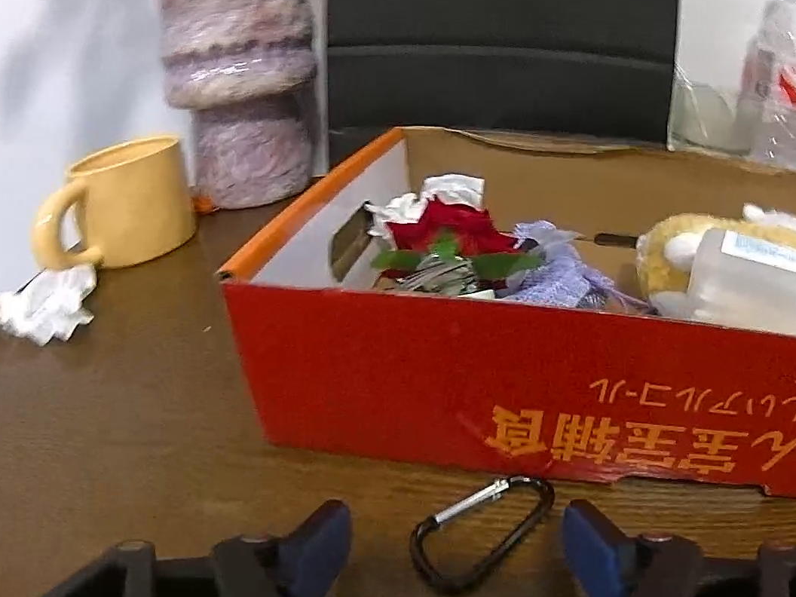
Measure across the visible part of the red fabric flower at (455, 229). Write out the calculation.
Actual size ≈ 4.8 cm
Edge pixels: (403, 223), (511, 236)
Apparent size = √((511 - 403)² + (236 - 223)²) = 109 px
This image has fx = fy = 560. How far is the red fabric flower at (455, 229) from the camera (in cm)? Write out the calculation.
Distance = focal length · actual size / apparent size = 560 · 4.8 / 109 = 24.7 cm
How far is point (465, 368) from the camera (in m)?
0.170
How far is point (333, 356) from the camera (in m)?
0.176
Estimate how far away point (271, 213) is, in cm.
42.5
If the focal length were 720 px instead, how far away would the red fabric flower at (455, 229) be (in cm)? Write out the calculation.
Distance = focal length · actual size / apparent size = 720 · 4.8 / 109 = 31.7 cm
